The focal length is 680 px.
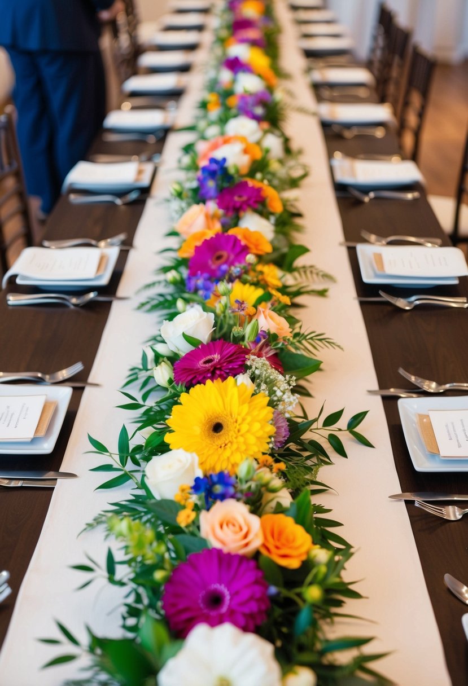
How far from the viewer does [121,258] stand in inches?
78.9

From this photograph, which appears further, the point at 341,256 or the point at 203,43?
the point at 203,43

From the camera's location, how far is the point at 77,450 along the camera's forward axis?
1303 millimetres

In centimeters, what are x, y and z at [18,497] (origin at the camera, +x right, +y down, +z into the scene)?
(-38, 27, 121)

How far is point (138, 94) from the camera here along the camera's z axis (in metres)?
3.58

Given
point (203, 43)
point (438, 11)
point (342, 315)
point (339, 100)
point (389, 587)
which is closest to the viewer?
point (389, 587)

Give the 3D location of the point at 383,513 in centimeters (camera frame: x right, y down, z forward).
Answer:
(26, 29, 118)

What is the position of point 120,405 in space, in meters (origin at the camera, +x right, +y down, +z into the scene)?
(-0.23, 0.13, 1.38)

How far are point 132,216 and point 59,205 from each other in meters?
0.27

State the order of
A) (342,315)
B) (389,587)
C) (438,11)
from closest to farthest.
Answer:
1. (389,587)
2. (342,315)
3. (438,11)

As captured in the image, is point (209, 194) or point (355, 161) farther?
point (355, 161)

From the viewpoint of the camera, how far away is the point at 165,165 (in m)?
2.66

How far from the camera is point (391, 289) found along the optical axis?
72.2 inches

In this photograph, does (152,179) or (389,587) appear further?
(152,179)

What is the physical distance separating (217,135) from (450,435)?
1.47 m

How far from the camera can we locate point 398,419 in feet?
4.57

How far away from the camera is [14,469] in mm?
1250

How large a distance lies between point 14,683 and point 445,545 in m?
0.68

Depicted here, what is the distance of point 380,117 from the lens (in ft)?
10.2

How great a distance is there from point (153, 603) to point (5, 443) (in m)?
0.52

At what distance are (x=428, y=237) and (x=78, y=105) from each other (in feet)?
8.05

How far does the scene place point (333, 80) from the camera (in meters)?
3.75

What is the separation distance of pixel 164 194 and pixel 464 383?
1.37m
